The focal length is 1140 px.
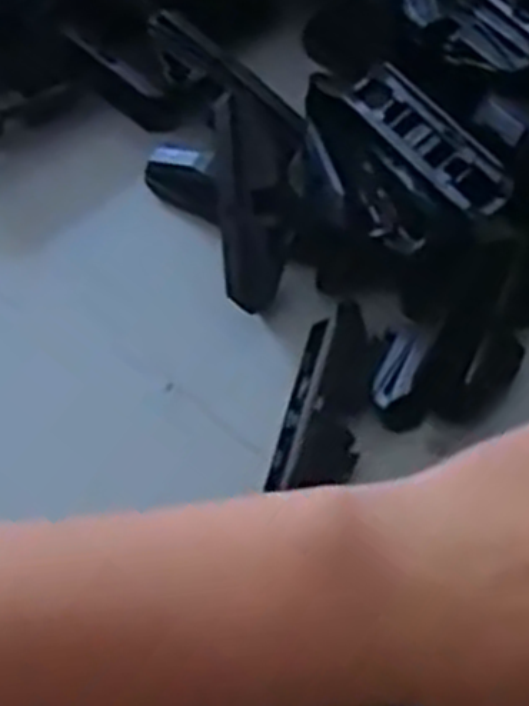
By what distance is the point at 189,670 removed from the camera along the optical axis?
0.883 feet

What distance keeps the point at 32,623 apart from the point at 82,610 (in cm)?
1.1

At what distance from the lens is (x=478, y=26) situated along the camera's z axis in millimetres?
385

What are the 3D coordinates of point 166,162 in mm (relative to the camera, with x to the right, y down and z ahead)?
(-35, -69, 404)

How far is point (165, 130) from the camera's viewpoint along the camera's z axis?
41.5 centimetres

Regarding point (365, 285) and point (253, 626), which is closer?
point (253, 626)

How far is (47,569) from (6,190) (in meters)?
0.198

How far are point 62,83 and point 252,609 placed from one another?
226mm

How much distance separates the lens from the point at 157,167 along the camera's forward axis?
40.5 cm

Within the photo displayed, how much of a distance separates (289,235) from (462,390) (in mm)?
77

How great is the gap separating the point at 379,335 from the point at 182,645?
147 millimetres

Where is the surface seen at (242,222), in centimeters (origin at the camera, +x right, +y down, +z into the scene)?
(-0.7, -4.3, 37.4)

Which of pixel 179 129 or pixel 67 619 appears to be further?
pixel 179 129

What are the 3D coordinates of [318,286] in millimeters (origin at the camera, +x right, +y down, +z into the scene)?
(19, -24, 399)

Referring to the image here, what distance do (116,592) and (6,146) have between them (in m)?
0.210

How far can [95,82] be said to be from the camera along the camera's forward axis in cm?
41.3

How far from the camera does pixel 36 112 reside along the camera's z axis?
1.360ft

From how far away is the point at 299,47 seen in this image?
440 mm

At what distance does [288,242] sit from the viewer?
379mm

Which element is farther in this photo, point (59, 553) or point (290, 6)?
point (290, 6)

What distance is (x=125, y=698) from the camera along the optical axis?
0.267 metres
